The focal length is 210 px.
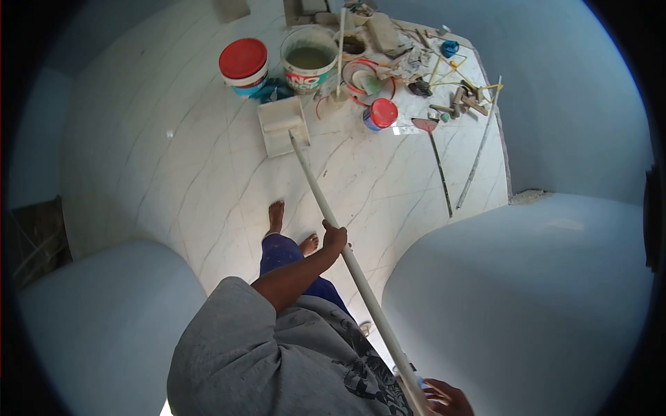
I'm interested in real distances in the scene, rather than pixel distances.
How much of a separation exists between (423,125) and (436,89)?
40.0 cm

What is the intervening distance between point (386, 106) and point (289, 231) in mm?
996

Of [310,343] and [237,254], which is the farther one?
[237,254]

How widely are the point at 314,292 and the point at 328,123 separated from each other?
3.614 ft

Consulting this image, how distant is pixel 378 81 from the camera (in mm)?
1290

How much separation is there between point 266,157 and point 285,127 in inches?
8.77

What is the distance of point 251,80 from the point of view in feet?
3.181

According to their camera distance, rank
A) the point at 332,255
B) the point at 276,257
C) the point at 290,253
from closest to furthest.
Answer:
the point at 332,255
the point at 276,257
the point at 290,253

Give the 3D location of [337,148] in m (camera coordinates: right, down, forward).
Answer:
(0.028, -0.443, 1.341)

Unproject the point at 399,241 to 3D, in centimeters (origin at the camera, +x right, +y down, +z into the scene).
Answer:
(48.5, 17.8, 150.6)

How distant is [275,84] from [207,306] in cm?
141.2

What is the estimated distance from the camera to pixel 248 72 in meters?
0.899

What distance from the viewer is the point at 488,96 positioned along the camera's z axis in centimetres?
149.6

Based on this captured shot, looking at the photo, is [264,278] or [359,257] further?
[359,257]

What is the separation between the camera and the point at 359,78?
4.160 ft

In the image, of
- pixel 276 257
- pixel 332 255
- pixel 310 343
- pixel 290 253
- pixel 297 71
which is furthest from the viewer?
pixel 297 71

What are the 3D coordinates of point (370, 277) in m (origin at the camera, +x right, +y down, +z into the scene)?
(0.273, 0.445, 1.519)

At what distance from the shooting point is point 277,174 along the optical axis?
4.246ft

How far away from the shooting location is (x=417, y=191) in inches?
58.07

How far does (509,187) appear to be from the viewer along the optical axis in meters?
1.715

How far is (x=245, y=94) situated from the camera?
112.0 cm

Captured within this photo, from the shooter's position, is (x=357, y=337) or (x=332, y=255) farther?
(x=332, y=255)

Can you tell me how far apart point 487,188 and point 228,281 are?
2.128 metres
